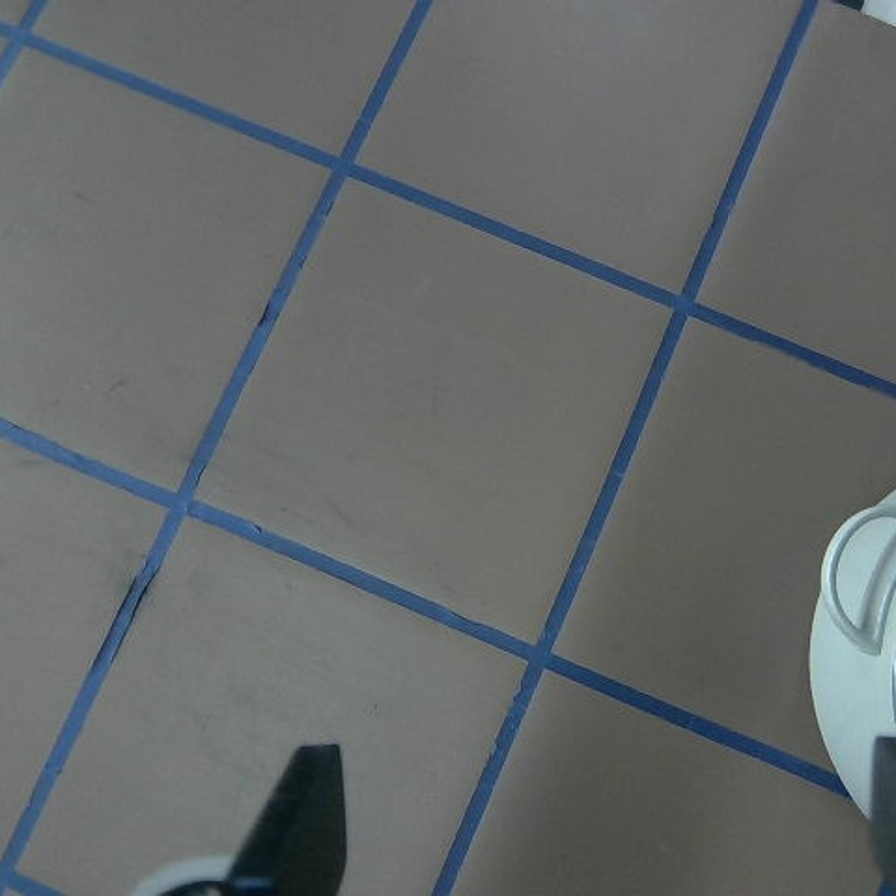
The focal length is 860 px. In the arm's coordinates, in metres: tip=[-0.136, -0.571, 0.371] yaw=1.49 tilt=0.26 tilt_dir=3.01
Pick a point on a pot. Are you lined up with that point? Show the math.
Pot: at (874, 607)
Spot straight below the gripper: (547, 636)
Offset right in the picture ≈ 0.156 m
Offset up in the picture ≈ 0.019 m
Picture right, in the arm's axes = (cos(yaw), sin(yaw)) = (cos(1.49), sin(1.49)) = (0.081, 0.997)
Picture up, in the arm's axes = (-sin(yaw), cos(yaw)) = (-0.997, 0.081)
Move = offset right × picture right + offset up × picture up = 0.156 × (0.081, 0.997) + 0.019 × (-0.997, 0.081) = (-0.006, 0.157) m
New position = tip + move = (-0.136, -0.571) + (-0.006, 0.157) = (-0.142, -0.414) m
Length of the move = √((-0.006)² + 0.157²) = 0.157 m
Lined up (within 0.02 m)? 0.157 ≥ 0.02, so no
